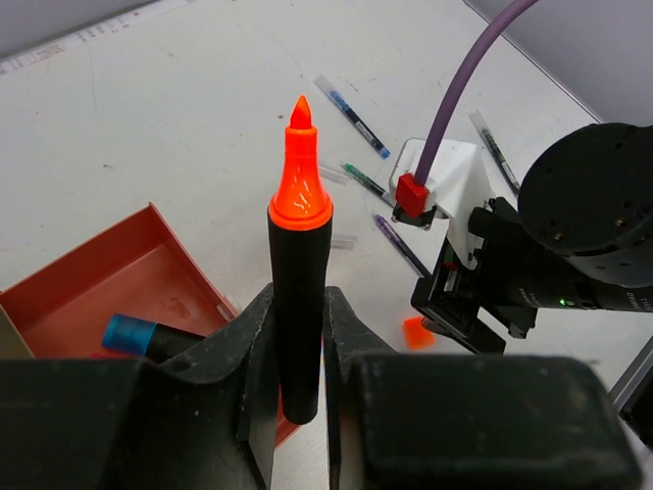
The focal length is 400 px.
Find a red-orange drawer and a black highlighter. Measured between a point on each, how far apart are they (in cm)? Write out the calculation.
Red-orange drawer: at (111, 275), depth ≈ 32.1 cm
Black highlighter: at (300, 255), depth ≈ 10.4 cm
Offset in the image plane ≈ 16.4 cm
Depth offset = 32.1 − 10.4 = 21.7 cm
Total distance = √(offset in the image plane² + depth offset²) = √(16.4² + 21.7²) = 27.2 cm
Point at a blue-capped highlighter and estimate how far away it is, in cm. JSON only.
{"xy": [139, 335], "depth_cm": 29.1}
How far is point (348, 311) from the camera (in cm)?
11.3
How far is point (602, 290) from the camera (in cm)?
21.4
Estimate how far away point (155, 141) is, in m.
0.454
